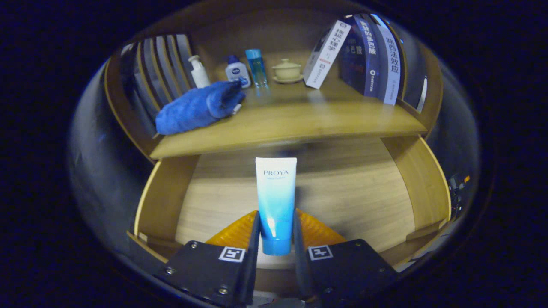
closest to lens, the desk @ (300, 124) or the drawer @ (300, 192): desk
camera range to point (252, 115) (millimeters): 224
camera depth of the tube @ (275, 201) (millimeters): 122
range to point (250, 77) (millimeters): 357
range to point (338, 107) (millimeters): 213
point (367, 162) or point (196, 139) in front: point (196, 139)
